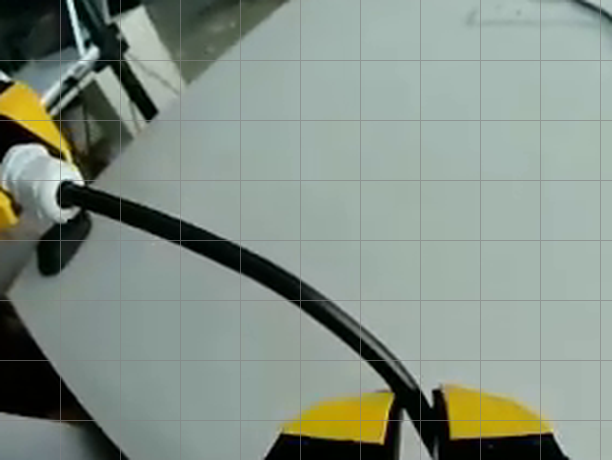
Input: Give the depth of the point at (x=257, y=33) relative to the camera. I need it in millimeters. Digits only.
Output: 794
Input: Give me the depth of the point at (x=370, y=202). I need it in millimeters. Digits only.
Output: 368
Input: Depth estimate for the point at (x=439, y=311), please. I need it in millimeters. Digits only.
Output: 275
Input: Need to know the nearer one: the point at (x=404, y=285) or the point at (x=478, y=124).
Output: point at (x=404, y=285)
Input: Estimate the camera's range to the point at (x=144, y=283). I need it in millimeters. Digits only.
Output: 426
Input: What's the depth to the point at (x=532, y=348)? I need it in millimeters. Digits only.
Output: 231
